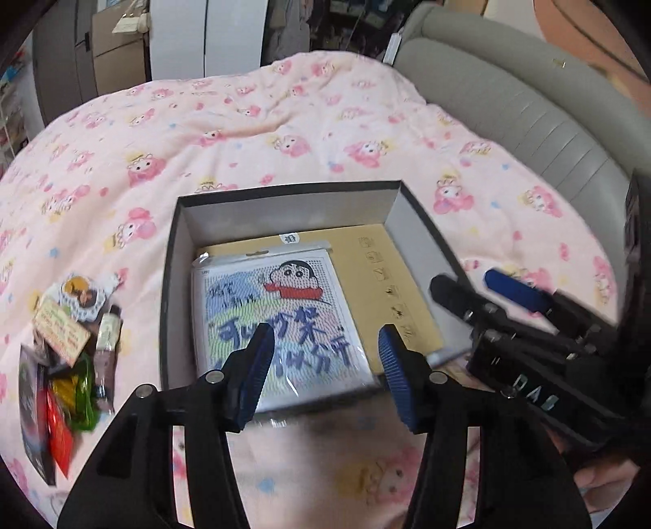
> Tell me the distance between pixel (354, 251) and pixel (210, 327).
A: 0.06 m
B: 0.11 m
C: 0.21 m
C: 0.21 m
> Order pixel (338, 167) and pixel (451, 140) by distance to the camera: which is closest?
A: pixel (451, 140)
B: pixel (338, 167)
B: pixel (338, 167)
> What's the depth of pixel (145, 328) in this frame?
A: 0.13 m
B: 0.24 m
B: 0.24 m
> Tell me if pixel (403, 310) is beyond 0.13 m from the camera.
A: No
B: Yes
B: Yes
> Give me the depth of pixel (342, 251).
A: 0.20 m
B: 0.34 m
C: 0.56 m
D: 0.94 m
B: 0.34 m
